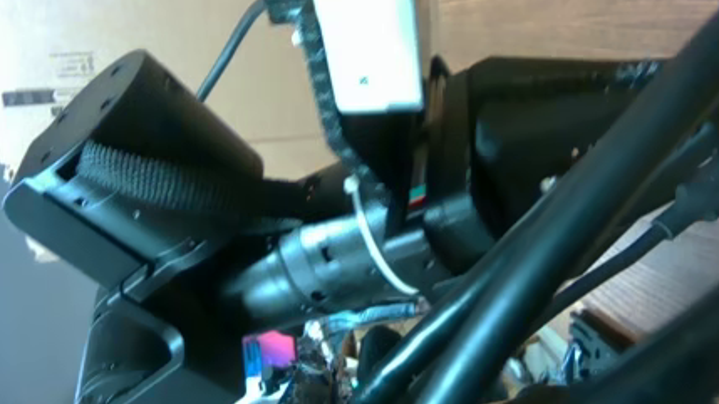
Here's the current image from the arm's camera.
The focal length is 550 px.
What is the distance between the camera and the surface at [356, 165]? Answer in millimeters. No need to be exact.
About 160 millimetres
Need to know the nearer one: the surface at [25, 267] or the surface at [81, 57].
The surface at [81, 57]
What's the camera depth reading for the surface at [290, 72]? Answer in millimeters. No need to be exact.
About 848 millimetres
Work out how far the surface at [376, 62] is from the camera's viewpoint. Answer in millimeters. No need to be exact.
About 136 millimetres
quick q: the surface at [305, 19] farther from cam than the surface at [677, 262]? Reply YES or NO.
NO
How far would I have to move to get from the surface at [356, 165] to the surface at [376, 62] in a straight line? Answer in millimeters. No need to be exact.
About 34 millimetres
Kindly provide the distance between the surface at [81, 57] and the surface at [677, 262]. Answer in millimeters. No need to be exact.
About 774 millimetres
